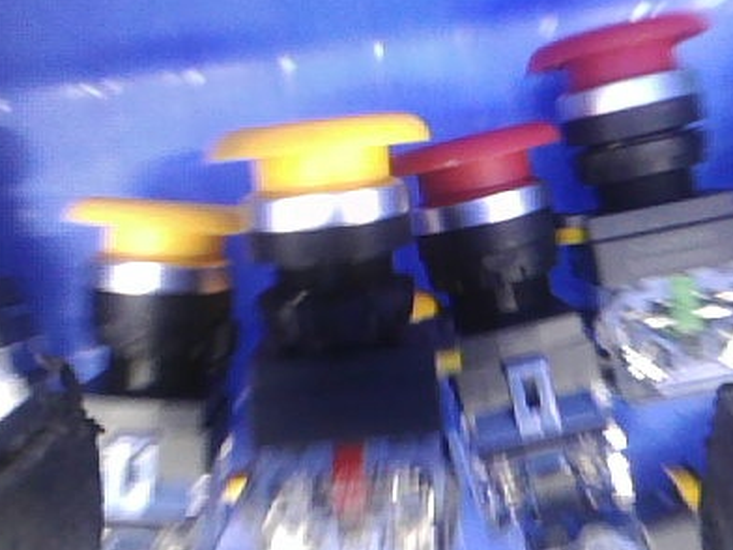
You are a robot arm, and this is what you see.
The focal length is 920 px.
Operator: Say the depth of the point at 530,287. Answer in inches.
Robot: 6.7 inches
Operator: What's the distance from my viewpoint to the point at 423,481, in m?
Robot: 0.144 metres
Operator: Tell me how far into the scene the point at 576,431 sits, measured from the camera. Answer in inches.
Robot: 6.7 inches
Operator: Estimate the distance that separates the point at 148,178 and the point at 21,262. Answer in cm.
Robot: 3.2 centimetres
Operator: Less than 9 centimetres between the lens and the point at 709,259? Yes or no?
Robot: no
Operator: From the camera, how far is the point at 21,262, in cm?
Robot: 19.9 centimetres
